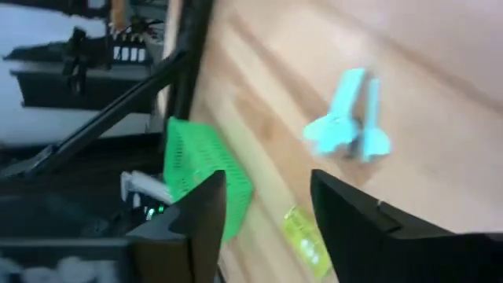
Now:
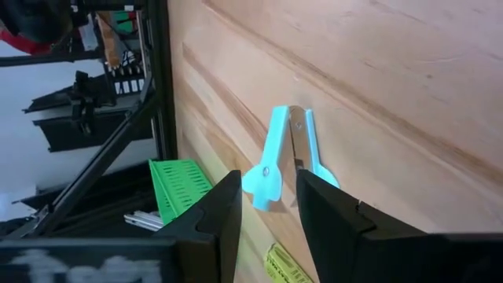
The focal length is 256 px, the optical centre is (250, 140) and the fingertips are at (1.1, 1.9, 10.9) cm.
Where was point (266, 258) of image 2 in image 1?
[288, 216]
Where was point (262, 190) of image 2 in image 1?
[329, 137]
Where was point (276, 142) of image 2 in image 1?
[348, 97]
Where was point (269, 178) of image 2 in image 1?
[338, 127]
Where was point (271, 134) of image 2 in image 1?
[344, 92]
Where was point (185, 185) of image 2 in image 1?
[202, 147]
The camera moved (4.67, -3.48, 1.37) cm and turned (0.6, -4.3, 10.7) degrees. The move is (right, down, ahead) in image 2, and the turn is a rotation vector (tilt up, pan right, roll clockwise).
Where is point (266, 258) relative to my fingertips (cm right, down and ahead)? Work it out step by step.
Match in image 1: (288, 216)
Lens distortion: small
Corrected for the turn = (288, 216) rotated by (-0.6, 4.3, -10.7) degrees = (322, 210)
Parallax in x = 322 - 266 = 56 px
Pixels from centre = 322 - 250 = 72 px
Depth = (focal length · move right - pixels from centre · move ahead) / parallax = (256 · 4.67 - 72 · 1.37) / 56 = (1195.52 - 98.64) / 56 = 1096.88 / 56 = 19.6 cm
Right of the camera = (x - centre x) · depth / focal length = (266 - 250) · 19.6 / 256 = 1.2 cm
Down from the camera = (y - centre y) · depth / focal length = (258 - 140) · 19.6 / 256 = 9.0 cm
Offset = (right, down, depth) - fingertips = (1.2, 9.0, 19.6) - (1.1, 1.9, 10.9) = (0.1, 7.1, 8.7) cm
Between the fingers? no
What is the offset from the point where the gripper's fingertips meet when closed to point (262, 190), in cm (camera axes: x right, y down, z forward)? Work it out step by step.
Match in image 1: (329, 137)
Lens distortion: small
Corrected for the turn = (329, 137) rotated by (-0.6, 4.3, -10.7) degrees = (349, 123)
Parallax in x = 349 - 262 = 87 px
Pixels from centre = 349 - 250 = 99 px
Depth = (focal length · move right - pixels from centre · move ahead) / parallax = (256 · 4.67 - 99 · 1.37) / 87 = (1195.52 - 135.63) / 87 = 1059.89 / 87 = 12.2 cm
Right of the camera = (x - centre x) · depth / focal length = (262 - 250) · 12.2 / 256 = 0.6 cm
Down from the camera = (y - centre y) · depth / focal length = (190 - 140) · 12.2 / 256 = 2.4 cm
Offset = (right, down, depth) - fingertips = (0.6, 2.4, 12.2) - (1.1, 1.9, 10.9) = (-0.5, 0.5, 1.3) cm
Between the fingers? maybe
